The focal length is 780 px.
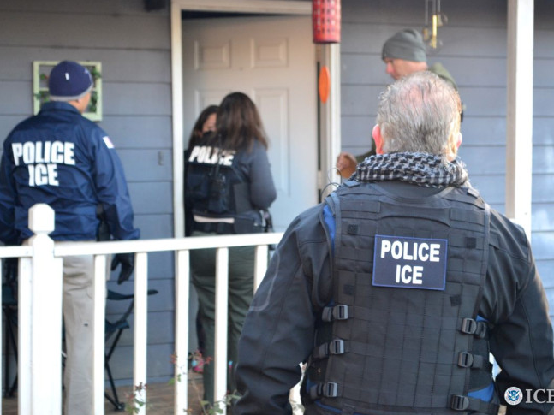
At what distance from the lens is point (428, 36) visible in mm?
4880

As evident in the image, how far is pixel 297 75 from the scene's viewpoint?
17.3ft

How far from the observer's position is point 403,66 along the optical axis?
4144mm

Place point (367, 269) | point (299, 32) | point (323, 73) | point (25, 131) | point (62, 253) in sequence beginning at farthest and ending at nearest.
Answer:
1. point (299, 32)
2. point (323, 73)
3. point (25, 131)
4. point (62, 253)
5. point (367, 269)

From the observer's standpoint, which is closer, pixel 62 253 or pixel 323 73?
pixel 62 253

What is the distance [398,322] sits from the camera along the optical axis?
5.47 feet

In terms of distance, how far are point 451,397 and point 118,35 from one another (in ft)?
11.7

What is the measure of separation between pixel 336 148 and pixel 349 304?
343 centimetres

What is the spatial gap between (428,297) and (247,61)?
3.87m

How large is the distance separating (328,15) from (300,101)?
174 cm

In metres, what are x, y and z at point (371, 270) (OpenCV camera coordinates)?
(0.20, 0.14, 1.67)

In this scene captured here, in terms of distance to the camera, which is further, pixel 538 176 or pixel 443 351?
pixel 538 176

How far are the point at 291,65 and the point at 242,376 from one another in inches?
150

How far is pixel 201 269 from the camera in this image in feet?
13.4

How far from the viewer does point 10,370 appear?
4539 millimetres

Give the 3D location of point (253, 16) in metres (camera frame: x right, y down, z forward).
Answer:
(-0.16, -1.29, 5.26)

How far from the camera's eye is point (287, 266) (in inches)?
67.4

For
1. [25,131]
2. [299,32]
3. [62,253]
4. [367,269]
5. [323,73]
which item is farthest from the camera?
[299,32]

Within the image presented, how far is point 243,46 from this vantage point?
17.4ft

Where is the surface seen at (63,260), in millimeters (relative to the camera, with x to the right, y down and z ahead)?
(-982, 244, 3579)

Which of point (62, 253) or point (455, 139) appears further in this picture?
point (62, 253)

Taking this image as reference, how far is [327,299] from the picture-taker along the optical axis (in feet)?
5.65

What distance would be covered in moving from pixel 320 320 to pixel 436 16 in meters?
3.33
